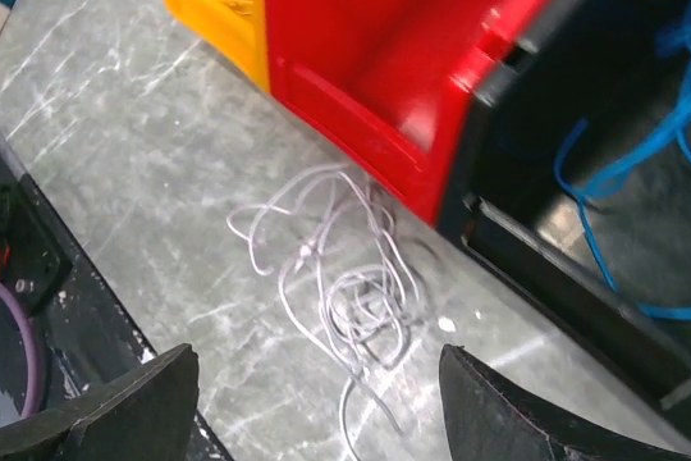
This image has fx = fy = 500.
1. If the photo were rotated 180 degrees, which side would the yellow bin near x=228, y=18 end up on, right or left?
right
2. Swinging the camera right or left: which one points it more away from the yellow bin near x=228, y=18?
right
